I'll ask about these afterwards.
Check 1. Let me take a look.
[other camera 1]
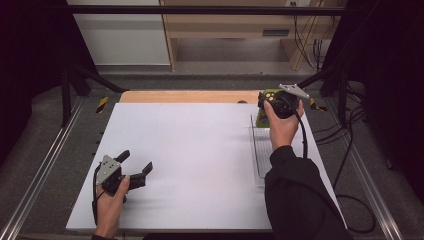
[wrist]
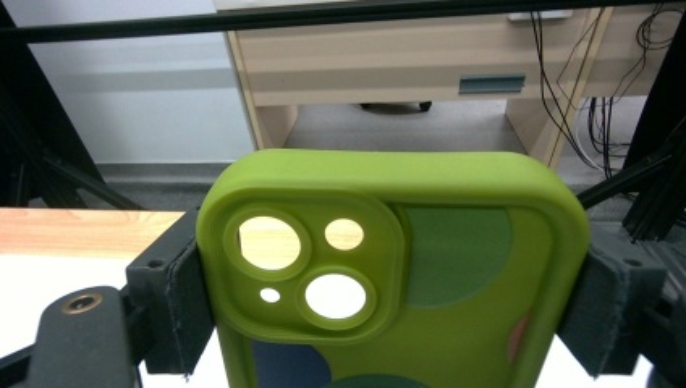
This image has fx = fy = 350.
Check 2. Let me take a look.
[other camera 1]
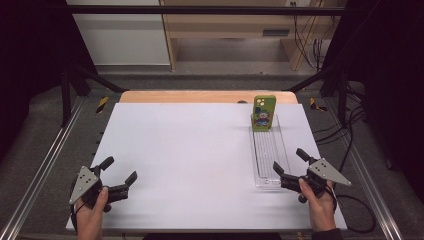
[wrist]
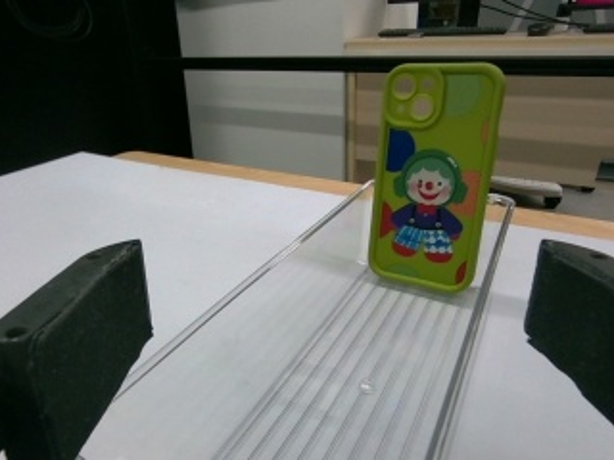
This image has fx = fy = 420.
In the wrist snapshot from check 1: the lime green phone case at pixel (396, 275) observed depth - 3.0 inches
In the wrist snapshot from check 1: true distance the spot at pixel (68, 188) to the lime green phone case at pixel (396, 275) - 66.7 inches
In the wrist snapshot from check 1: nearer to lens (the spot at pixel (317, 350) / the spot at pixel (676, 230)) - the spot at pixel (317, 350)
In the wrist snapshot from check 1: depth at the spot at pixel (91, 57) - 51.8 inches
